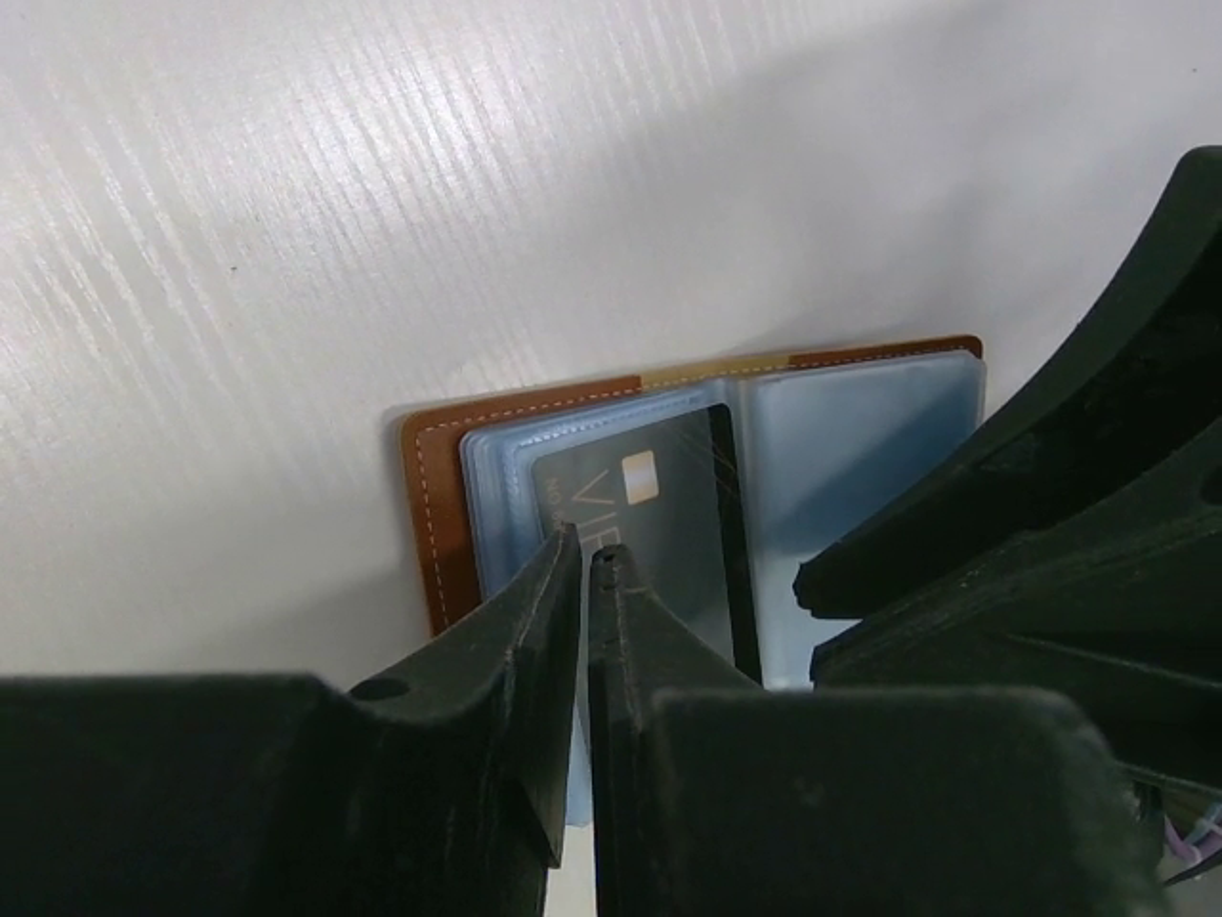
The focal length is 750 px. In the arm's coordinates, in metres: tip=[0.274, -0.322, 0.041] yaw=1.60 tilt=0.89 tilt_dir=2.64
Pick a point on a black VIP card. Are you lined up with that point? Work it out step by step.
Black VIP card: at (652, 488)
Where the gripper would land, going straight down: (566, 554)
Error right in the picture ~ 0.025 m
Error up in the picture ~ 0.010 m
Picture right, in the arm's axes = (cos(yaw), sin(yaw)) = (cos(1.60), sin(1.60)) = (-0.029, 1.000)
Picture up, in the arm's axes = (-sin(yaw), cos(yaw)) = (-1.000, -0.029)
Move = error right * picture right + error up * picture up = 0.025 * (-0.029, 1.000) + 0.010 * (-1.000, -0.029) = (-0.011, 0.025) m
Goal = tip + move = (0.274, -0.322) + (-0.011, 0.025) = (0.263, -0.297) m
Length of the move = sqrt((-0.011)**2 + 0.025**2) = 0.027 m
Lined up (within 0.02 m)? 0.027 >= 0.02, so no
